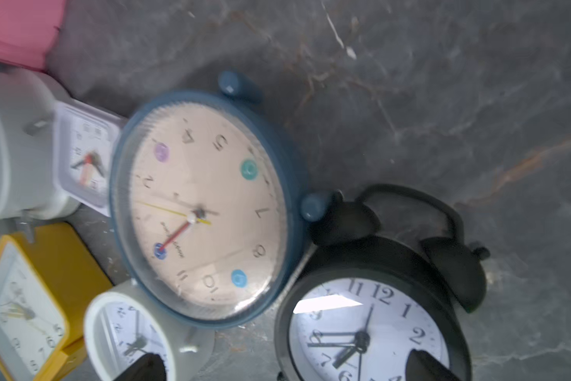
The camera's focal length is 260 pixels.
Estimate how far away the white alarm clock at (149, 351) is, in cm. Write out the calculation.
True span ≈ 8.8 cm
Edges: (86, 312), (191, 377)
Apparent span = √((191 - 86)² + (377 - 312)²) = 123 px
Depth = focal length × true span / apparent span = 260 × 8.8 / 123 = 18.6 cm
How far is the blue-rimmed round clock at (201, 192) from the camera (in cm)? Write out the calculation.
True span ≈ 12.1 cm
Edges: (149, 102), (267, 306)
Apparent span = √((267 - 149)² + (306 - 102)²) = 236 px
Depth = focal length × true span / apparent span = 260 × 12.1 / 236 = 13.3 cm
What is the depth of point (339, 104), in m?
0.139
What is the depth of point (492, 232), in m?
0.125
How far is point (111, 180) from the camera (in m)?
0.162
